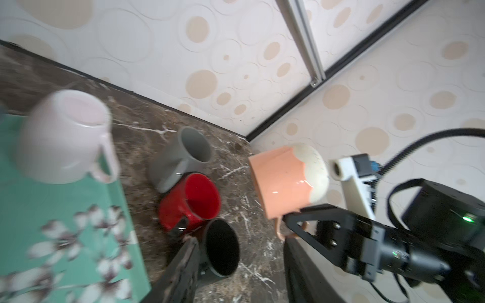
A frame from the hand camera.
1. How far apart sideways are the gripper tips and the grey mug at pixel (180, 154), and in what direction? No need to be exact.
0.10 metres to the left
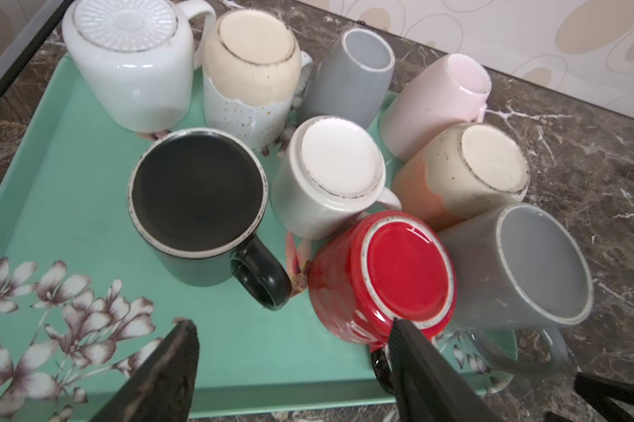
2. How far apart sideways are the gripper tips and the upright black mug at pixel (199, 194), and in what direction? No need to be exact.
0.05 metres to the left
